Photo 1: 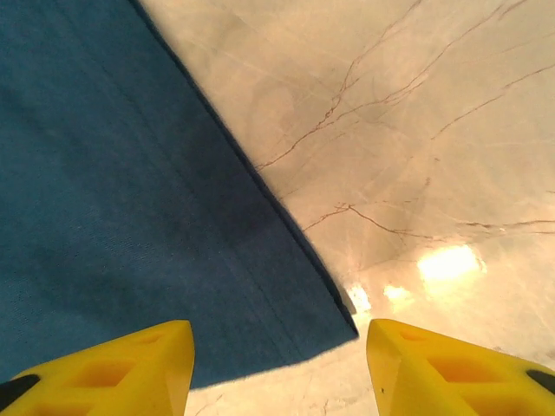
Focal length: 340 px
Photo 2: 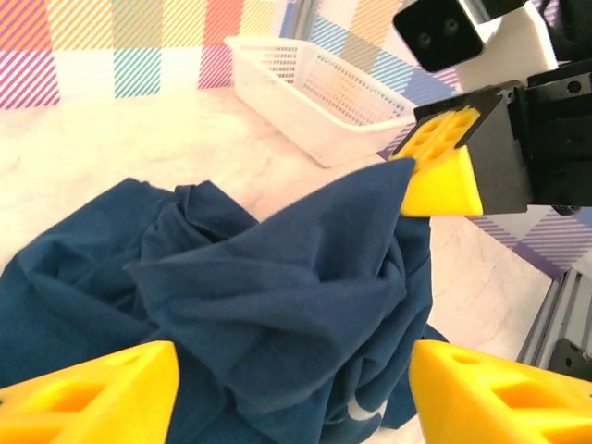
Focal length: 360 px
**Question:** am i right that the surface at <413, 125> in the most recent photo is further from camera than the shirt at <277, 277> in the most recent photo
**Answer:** yes

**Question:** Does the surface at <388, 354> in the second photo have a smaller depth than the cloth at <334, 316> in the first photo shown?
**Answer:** no

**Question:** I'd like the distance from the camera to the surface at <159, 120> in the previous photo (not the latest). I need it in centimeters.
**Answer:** 10.8 cm

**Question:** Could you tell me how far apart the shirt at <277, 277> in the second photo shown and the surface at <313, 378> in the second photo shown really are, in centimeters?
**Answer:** 5.4 cm

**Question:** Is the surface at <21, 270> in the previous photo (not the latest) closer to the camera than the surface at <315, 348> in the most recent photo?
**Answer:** yes

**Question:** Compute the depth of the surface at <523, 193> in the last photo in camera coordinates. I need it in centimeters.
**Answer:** 18.0 cm

